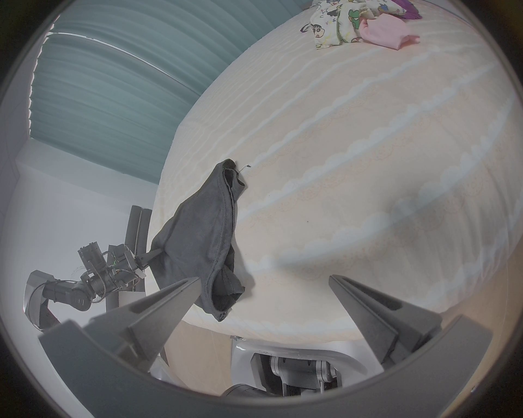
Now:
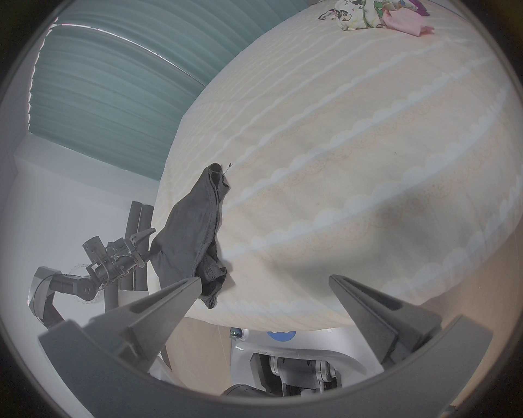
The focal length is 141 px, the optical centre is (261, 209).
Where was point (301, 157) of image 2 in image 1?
[242, 210]
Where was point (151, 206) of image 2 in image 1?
[150, 211]
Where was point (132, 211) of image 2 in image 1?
[132, 215]
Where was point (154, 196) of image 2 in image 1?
[152, 201]
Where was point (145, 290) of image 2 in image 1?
[144, 291]
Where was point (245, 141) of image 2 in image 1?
hidden
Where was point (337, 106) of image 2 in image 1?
[277, 160]
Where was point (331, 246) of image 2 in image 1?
[250, 287]
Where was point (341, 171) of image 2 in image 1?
[264, 230]
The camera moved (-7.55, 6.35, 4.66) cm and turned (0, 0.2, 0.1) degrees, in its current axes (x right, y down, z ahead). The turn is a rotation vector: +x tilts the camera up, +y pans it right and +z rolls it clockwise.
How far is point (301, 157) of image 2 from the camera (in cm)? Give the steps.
Same point in image 1: (242, 210)
Lens distortion: small
Corrected for the turn = (242, 210) rotated by (0, -0.2, -0.1) degrees = (242, 210)
Shift in x = 242 - 301 = -59 px
Pixels from centre = 242 - 261 = -19 px
Depth = (focal length * move right - pixels from centre * move ahead) / shift = (141 * (-7.55) - (-19) * 4.66) / (-59) = (-1064.55 - (-88.54)) / (-59) = -976.01 / (-59) = 16.5 cm
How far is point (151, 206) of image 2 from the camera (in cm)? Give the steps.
Same point in image 1: (150, 211)
Lens distortion: too large to triangulate
Depth by eye ≈ 178.2 cm
